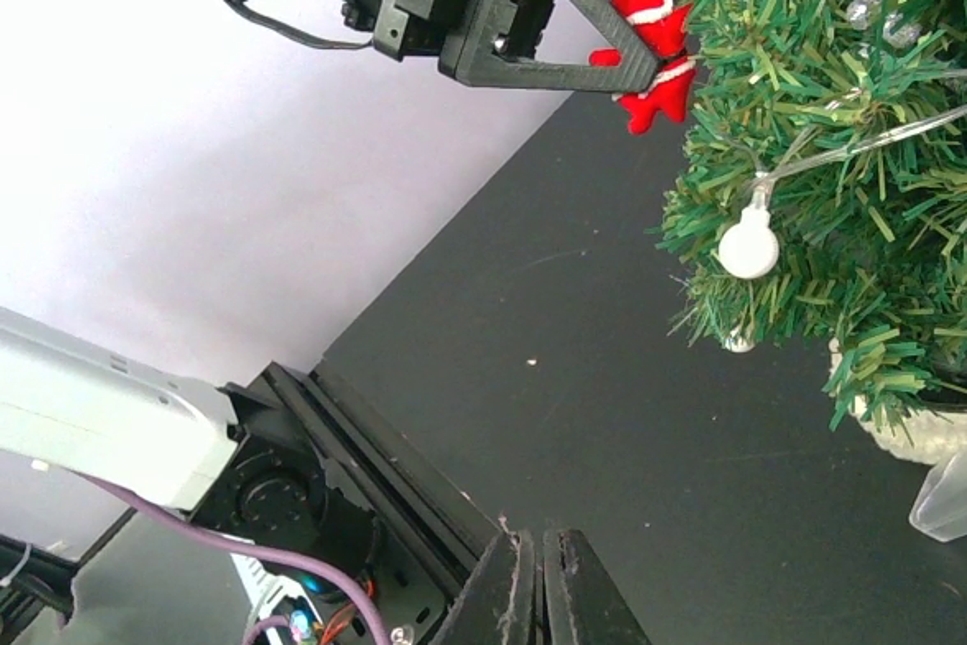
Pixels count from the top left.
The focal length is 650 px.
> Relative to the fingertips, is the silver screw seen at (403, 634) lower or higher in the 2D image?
lower
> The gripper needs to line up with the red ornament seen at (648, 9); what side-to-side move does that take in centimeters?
right by 4.4 centimetres
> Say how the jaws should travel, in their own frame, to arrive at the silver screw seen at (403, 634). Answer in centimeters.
left by 7.9 centimetres / down by 26.7 centimetres / forward by 20.6 centimetres
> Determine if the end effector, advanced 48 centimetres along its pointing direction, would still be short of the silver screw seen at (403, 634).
no
